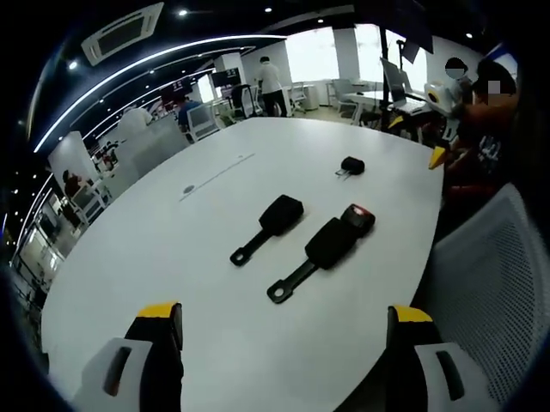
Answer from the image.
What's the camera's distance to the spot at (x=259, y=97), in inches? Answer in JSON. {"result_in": 108.9}
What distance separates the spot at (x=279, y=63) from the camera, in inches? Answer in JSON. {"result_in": 134.6}
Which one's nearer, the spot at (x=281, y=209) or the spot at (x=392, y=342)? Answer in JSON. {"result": "spot at (x=392, y=342)"}
